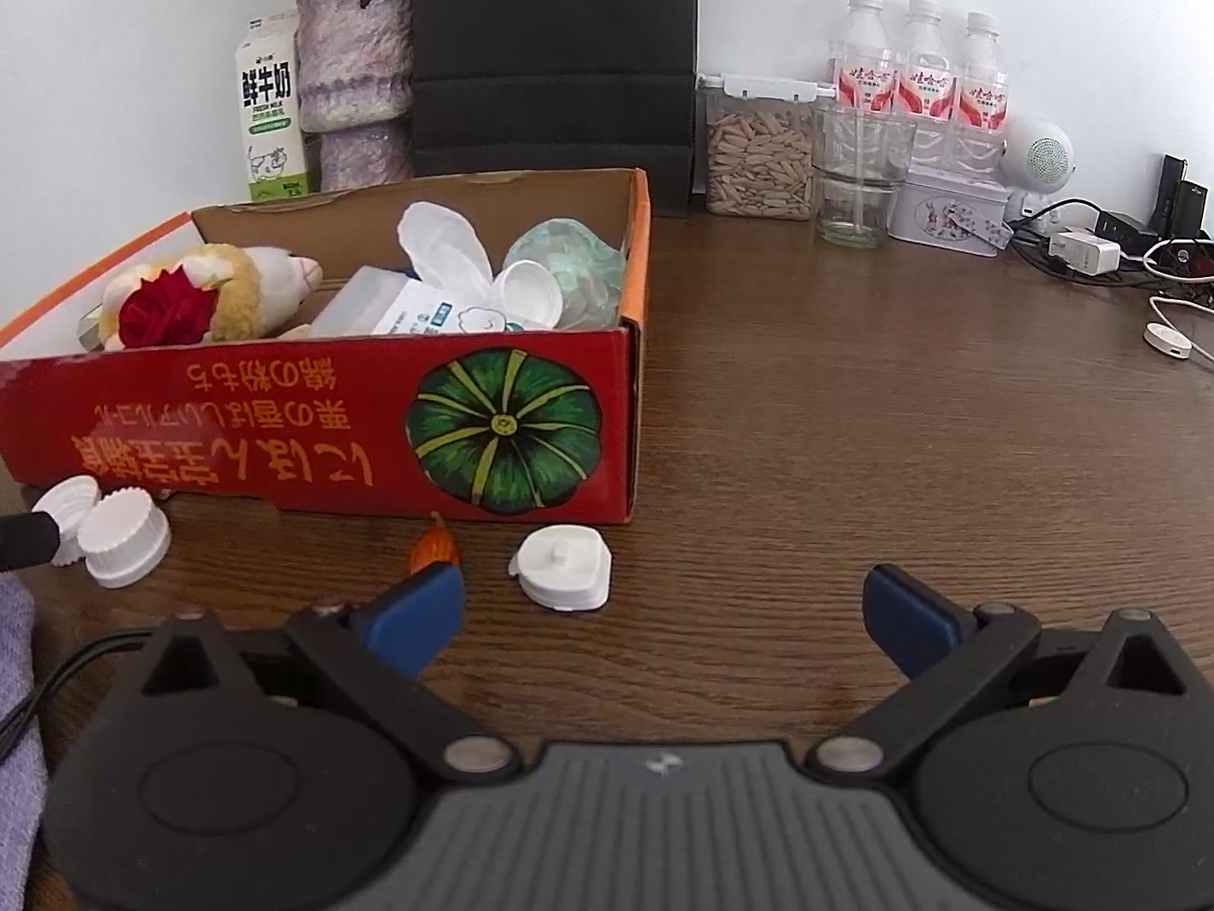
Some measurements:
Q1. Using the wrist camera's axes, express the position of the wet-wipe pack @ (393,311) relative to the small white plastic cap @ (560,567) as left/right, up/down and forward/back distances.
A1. 6.0 cm left / 7.7 cm up / 1.9 cm forward

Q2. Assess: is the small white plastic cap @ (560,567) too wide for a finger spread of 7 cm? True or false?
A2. false

